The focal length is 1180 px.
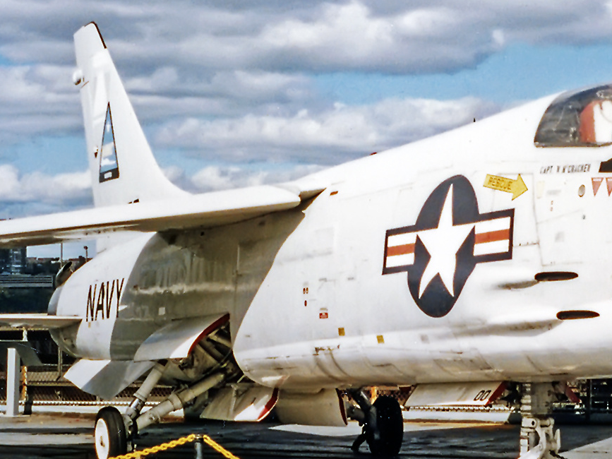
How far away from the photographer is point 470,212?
1004cm

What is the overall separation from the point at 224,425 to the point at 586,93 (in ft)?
45.8

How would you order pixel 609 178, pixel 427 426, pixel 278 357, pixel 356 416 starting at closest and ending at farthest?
1. pixel 609 178
2. pixel 278 357
3. pixel 356 416
4. pixel 427 426

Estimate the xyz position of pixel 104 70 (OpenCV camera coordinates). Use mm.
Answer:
(-3097, -2436, 18220)

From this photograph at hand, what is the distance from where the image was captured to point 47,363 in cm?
2318

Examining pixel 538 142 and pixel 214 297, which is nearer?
pixel 538 142

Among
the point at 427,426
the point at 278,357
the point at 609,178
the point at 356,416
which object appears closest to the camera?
the point at 609,178

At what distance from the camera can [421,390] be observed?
11.0m

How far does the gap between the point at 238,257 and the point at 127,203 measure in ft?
14.9

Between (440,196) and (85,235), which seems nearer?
(440,196)

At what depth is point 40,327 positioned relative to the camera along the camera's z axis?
17.7m

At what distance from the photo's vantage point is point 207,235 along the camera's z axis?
14.1 m

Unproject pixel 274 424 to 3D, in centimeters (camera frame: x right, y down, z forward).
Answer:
(-57, 354, 2137)

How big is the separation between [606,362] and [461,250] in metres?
1.65

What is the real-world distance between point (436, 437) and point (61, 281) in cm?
637

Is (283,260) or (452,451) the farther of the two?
(452,451)

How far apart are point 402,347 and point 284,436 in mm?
9370

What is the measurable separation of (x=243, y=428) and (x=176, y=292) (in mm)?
7403

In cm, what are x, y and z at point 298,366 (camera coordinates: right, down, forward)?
(-7, 142, 1220)

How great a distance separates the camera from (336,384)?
12.4 metres

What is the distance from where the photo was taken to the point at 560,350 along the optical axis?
30.0ft

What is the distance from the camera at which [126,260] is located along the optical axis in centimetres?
1600

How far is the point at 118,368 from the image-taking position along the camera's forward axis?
15656 mm
